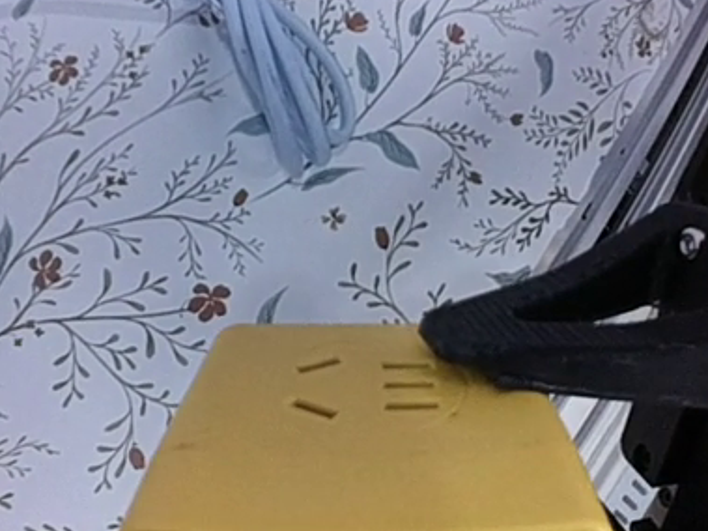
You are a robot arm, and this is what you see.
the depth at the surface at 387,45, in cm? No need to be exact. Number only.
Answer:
31
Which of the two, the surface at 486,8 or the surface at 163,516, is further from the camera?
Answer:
surface at 486,8
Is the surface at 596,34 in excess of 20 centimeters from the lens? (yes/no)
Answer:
Yes.
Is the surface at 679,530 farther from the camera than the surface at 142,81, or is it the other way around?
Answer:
surface at 142,81
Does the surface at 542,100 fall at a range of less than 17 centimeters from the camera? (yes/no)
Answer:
No.
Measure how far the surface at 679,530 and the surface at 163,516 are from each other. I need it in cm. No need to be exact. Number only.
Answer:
13
